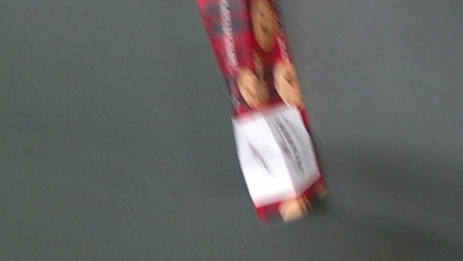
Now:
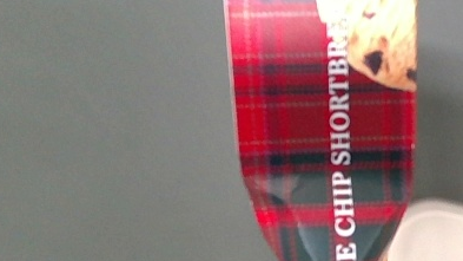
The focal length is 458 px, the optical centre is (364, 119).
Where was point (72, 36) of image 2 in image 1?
[123, 108]
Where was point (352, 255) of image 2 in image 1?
moved
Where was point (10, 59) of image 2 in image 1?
[78, 123]
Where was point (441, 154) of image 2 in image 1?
[372, 187]
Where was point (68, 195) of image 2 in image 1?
[111, 219]
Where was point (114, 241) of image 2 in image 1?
[142, 253]
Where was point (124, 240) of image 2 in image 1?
[149, 252]
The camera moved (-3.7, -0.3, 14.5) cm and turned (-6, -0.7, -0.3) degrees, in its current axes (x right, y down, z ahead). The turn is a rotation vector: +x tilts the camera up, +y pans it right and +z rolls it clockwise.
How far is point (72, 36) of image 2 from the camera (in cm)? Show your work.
Same point in image 1: (123, 108)
Lens distortion: small
With the camera's turn undone = (123, 108) rotated by (6, 0.7, 0.3) degrees = (128, 59)
Parallax in x = 128 − 72 = 56 px
Pixels from centre = 128 − 364 = -236 px
Depth = (focal length × move right − pixels from centre × move ahead) / parallax = (458 × (-3.7) − (-236) × 14.5) / 56 = (-1694.6 − (-3422)) / 56 = 1727.4 / 56 = 30.8 cm
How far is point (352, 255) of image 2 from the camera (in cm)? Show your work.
Same point in image 1: it moved, so can't triangulate
Depth ≈ 10.6 cm
